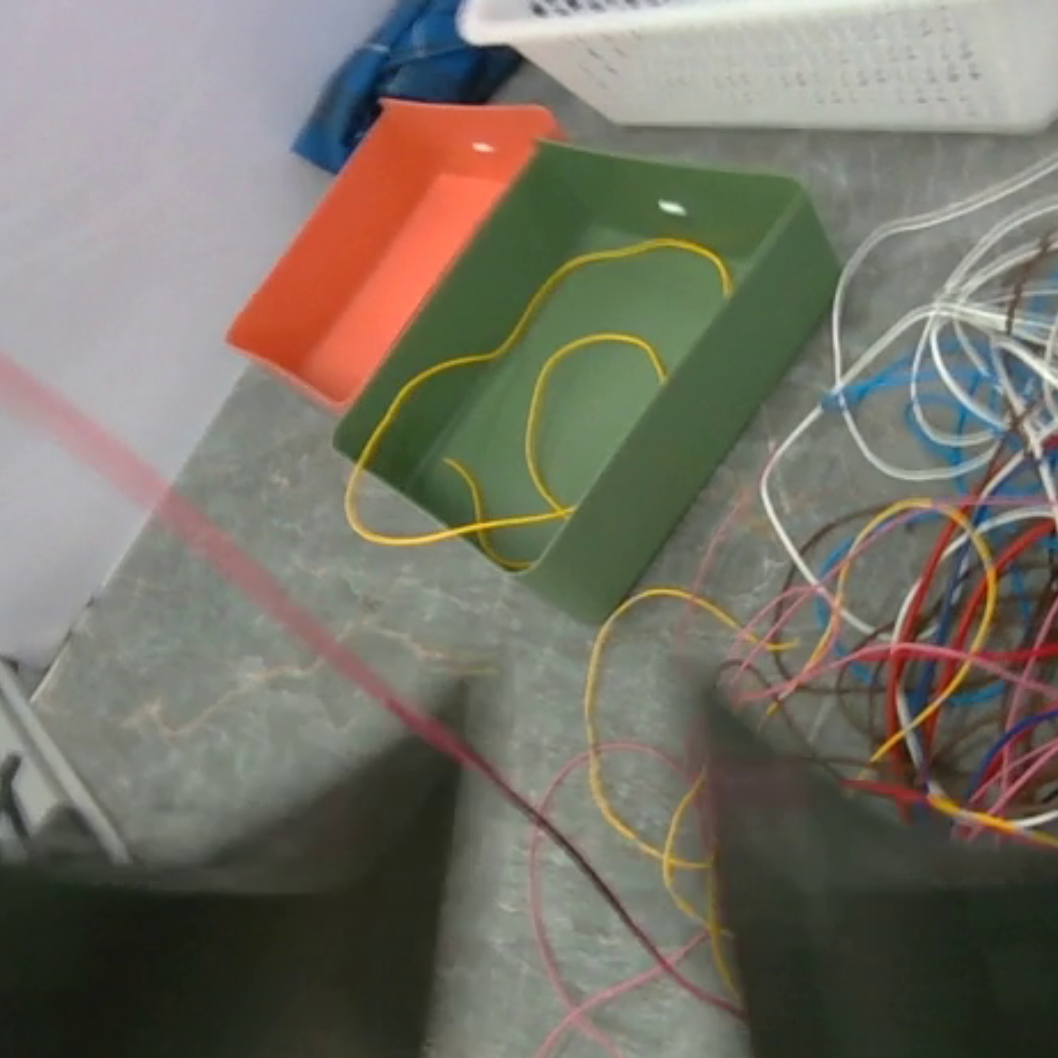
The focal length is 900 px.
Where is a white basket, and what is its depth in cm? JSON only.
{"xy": [655, 63], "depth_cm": 44.0}
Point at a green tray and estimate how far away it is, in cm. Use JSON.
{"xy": [629, 448], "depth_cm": 35.4}
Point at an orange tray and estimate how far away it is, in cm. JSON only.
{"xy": [425, 177], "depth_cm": 63.7}
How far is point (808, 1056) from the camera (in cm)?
8.2
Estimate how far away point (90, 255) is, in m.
0.663
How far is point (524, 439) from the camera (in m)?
0.475
